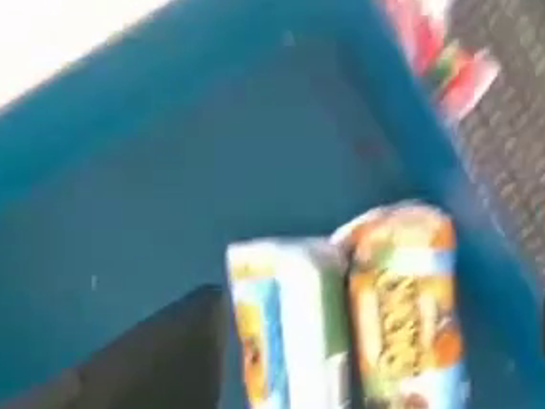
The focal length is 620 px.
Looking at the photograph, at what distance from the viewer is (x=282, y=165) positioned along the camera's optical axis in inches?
8.31

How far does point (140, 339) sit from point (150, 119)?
146 millimetres

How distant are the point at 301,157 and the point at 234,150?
2.3 cm

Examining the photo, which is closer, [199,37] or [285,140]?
[199,37]

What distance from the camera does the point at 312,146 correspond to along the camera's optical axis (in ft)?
0.687

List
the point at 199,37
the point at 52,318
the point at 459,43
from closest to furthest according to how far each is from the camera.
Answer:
the point at 199,37
the point at 459,43
the point at 52,318

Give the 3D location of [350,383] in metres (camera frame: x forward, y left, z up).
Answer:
(0.209, -0.027, -0.061)

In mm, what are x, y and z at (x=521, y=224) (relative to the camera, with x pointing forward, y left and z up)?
(205, -86, -7)

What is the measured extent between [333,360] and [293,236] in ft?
0.144

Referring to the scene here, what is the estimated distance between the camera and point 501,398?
21.1 cm

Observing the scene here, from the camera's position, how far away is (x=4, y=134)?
0.172m

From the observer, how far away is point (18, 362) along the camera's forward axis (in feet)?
0.738

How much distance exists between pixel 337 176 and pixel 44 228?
10.2 centimetres

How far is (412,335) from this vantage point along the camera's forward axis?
0.623 feet

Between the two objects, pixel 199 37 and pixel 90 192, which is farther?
pixel 90 192

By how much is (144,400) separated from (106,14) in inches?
6.82

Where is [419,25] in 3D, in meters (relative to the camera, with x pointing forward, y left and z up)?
(0.179, -0.044, 0.053)

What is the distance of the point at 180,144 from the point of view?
0.213 metres

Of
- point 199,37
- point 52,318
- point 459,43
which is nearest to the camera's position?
point 199,37

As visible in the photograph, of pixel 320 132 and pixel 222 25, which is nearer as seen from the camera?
pixel 222 25

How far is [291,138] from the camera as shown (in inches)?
8.26

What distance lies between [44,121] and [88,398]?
12.9 cm

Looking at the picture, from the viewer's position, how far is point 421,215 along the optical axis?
191mm
